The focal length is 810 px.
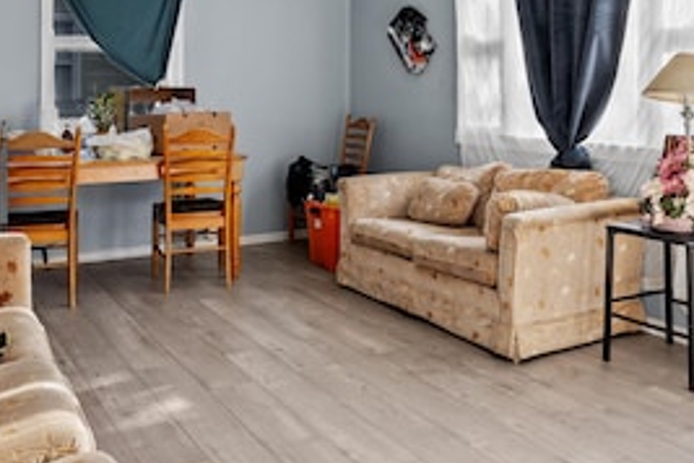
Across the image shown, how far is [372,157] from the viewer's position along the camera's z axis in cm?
634

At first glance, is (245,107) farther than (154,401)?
Yes

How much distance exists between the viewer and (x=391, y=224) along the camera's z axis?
466 centimetres

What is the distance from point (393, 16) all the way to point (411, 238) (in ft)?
7.50

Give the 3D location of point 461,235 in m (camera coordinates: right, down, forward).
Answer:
(0.62, 0.00, 4.36)

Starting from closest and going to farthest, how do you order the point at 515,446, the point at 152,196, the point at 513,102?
the point at 515,446, the point at 513,102, the point at 152,196

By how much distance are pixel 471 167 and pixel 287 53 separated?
1.97 metres

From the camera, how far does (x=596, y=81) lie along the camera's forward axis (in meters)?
4.20

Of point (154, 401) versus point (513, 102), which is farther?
point (513, 102)

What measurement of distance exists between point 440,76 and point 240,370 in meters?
2.73

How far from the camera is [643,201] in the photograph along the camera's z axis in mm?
3649

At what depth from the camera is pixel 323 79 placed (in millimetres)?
6484

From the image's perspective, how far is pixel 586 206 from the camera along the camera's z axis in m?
3.87

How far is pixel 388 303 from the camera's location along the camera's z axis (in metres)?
4.61

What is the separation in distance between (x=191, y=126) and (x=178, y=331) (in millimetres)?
1352

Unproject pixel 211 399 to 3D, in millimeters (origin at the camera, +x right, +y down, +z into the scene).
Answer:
(-529, 642, 3382)

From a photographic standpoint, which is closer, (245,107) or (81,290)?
(81,290)

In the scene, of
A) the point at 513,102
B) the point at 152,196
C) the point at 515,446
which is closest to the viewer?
the point at 515,446

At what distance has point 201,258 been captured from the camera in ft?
19.2

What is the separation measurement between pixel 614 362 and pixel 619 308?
0.42m

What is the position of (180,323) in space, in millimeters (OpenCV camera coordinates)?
(-857, 454, 4383)

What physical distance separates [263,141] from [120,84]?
1169 millimetres

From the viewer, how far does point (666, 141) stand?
365 centimetres
